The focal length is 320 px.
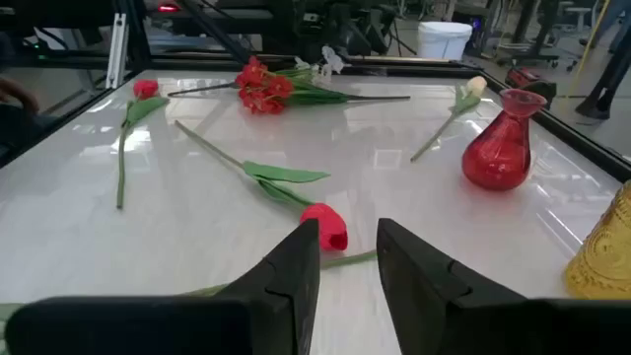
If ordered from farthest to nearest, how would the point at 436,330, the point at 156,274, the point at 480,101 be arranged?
the point at 480,101
the point at 156,274
the point at 436,330

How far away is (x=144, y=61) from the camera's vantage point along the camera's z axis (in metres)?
0.657

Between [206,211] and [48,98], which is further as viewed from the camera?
[48,98]

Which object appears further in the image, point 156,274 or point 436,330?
point 156,274

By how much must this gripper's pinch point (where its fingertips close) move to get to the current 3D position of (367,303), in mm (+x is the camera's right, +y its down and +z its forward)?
(24, 74, 129)

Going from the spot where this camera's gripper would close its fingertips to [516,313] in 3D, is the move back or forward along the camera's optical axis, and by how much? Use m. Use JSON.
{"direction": "back", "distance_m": 0.068}

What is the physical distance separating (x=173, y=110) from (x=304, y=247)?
0.494m

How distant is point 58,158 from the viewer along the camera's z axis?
1.240 ft

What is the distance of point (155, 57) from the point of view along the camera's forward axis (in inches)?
26.74

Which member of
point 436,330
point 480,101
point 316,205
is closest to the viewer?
point 436,330

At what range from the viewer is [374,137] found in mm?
458

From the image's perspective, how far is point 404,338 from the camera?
80 mm

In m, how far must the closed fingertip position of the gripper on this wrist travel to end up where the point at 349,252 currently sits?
0.177

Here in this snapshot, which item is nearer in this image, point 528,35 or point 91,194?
point 91,194

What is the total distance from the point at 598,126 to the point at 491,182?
9.870ft

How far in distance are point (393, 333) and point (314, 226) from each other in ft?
0.535

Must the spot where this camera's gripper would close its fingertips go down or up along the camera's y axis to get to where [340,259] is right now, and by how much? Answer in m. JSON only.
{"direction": "down", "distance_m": 0.049}

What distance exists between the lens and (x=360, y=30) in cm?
49.6

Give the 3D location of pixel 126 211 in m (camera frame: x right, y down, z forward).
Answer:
(-0.189, 0.031, 0.308)

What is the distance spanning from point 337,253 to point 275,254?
0.683 ft

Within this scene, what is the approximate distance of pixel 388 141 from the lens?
452 millimetres

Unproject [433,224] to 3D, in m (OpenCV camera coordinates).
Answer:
(0.111, 0.044, 0.314)

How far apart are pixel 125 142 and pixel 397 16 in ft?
1.551

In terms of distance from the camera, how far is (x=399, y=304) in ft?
0.272

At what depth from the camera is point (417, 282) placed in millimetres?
71

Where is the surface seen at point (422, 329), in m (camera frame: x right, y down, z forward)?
(0.022, 0.033, 0.069)

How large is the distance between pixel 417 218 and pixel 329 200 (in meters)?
0.091
